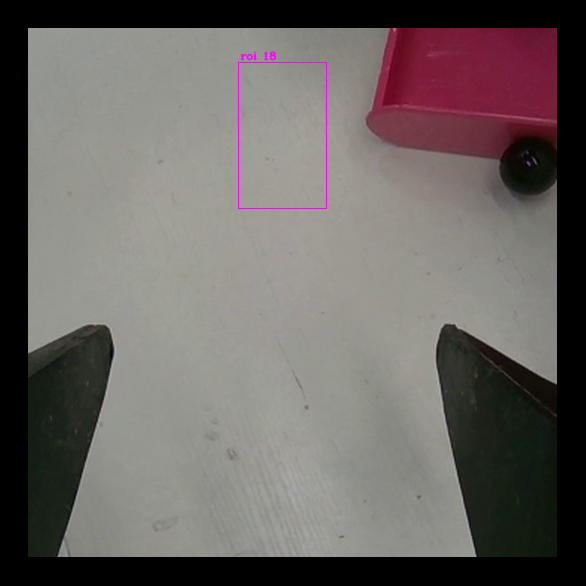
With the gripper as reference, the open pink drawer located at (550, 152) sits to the right.
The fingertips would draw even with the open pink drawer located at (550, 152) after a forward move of 15cm.
